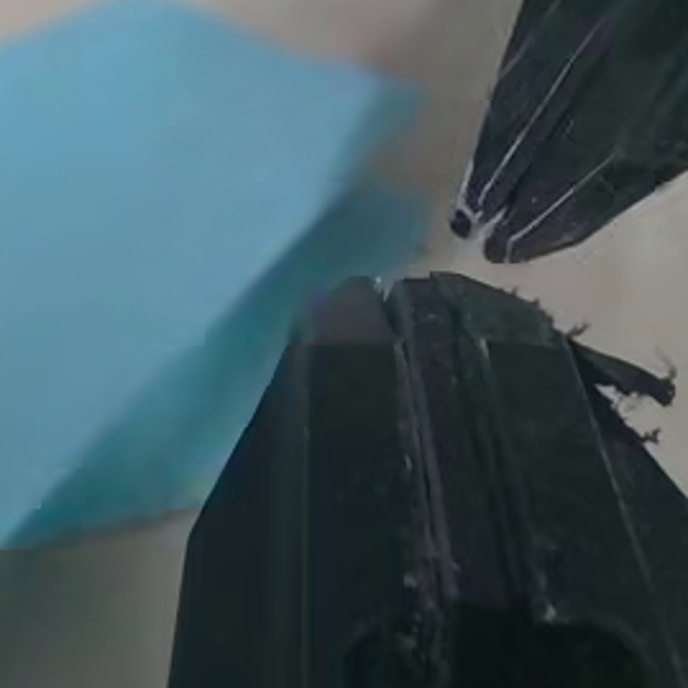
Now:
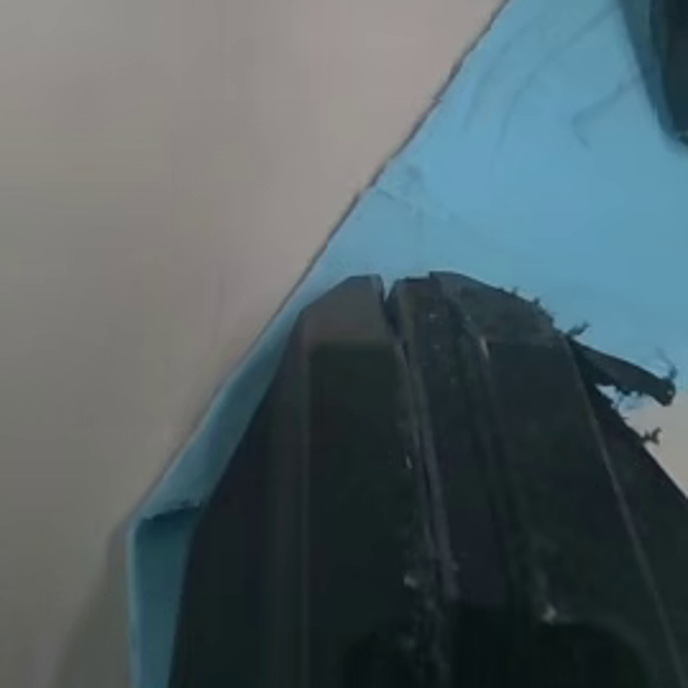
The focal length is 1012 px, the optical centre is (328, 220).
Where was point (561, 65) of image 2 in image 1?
hidden
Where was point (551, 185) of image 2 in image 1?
hidden
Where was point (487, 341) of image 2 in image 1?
on the gripper
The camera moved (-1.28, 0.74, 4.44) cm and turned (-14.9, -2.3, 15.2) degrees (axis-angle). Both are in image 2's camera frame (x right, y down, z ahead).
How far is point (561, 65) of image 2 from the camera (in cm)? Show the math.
In image 1: hidden, so can't triangulate
Depth ≈ 12.4 cm
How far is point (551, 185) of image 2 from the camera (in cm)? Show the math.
In image 1: hidden, so can't triangulate
Depth ≈ 11.6 cm
